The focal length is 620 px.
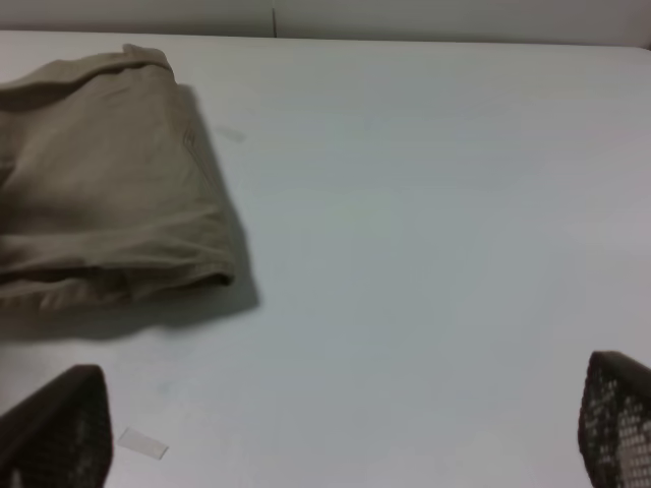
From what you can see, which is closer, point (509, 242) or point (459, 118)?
point (509, 242)

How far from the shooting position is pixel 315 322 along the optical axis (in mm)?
444

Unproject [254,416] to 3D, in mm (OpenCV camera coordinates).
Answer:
(-47, 110, 398)

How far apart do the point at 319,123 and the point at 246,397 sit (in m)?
0.284

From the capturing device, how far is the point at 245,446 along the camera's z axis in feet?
1.265

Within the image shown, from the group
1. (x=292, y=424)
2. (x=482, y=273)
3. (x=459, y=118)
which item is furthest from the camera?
(x=459, y=118)

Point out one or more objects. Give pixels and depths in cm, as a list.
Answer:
- jeans (102, 192): 47.4 cm

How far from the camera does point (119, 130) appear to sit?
52.8 centimetres

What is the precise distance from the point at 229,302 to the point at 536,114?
1.154 ft

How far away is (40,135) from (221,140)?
0.152 metres

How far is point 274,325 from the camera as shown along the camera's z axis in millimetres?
442

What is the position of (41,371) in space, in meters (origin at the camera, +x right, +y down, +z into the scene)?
(-0.191, 0.085, 0.417)

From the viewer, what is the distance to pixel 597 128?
587 mm

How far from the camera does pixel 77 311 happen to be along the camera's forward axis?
447mm

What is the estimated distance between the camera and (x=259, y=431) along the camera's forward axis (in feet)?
1.284

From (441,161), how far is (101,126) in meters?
0.298

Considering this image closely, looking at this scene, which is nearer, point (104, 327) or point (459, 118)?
point (104, 327)

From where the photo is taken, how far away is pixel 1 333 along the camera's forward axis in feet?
1.426
